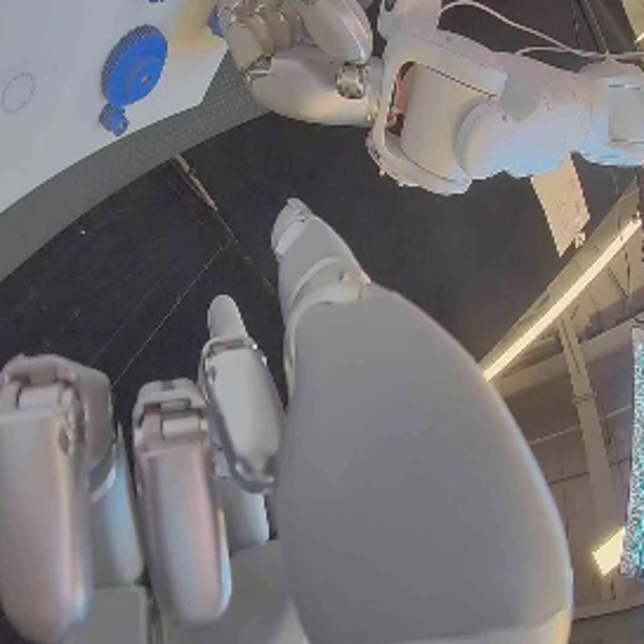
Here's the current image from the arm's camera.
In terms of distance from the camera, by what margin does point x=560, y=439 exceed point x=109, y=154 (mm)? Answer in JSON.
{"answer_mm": 2028}
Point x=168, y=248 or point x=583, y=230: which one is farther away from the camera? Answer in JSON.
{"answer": "point x=583, y=230"}
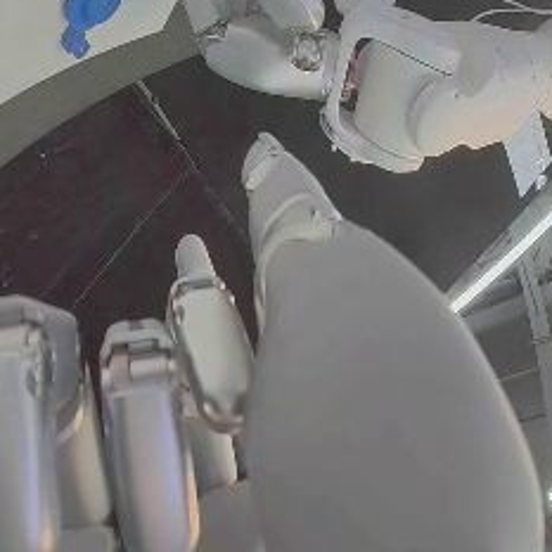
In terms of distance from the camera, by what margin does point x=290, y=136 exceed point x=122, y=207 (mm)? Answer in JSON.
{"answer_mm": 158}
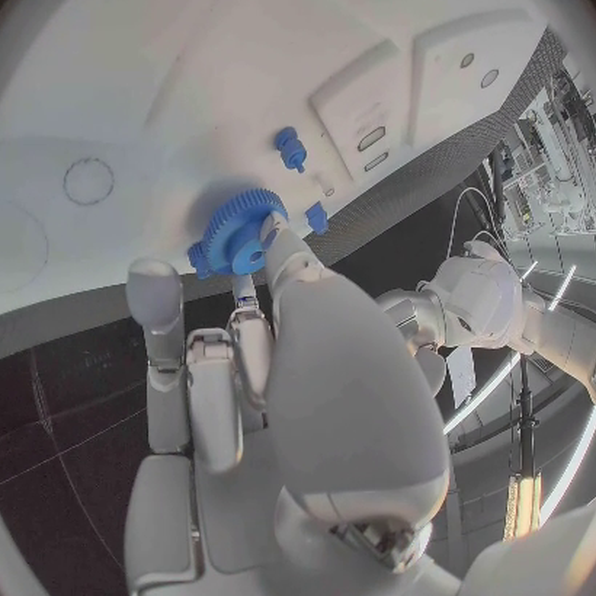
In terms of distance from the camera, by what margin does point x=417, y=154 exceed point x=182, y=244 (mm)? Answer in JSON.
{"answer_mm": 54}
